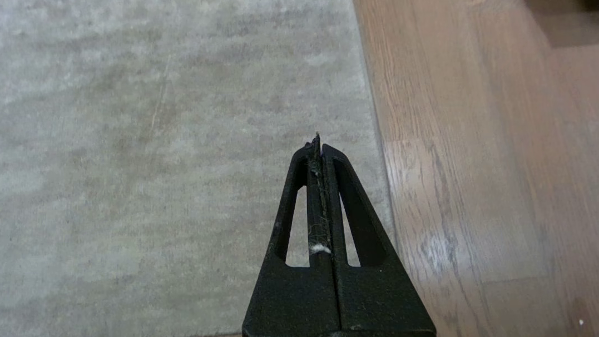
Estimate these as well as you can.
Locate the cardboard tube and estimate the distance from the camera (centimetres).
I don't see the cardboard tube anywhere in the frame.
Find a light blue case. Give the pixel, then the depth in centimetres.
I don't see the light blue case anywhere in the frame.
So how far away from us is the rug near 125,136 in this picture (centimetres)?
The rug near 125,136 sits 74.8 cm from the camera.
